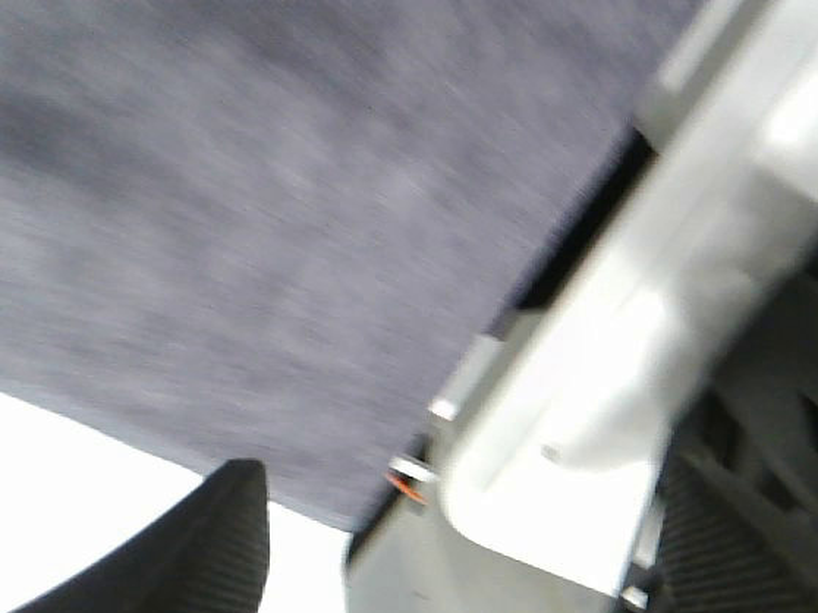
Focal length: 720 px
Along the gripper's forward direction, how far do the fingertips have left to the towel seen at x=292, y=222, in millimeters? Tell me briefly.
It's 85 mm.
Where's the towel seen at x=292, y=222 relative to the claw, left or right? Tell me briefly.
Left, as far as I can tell.
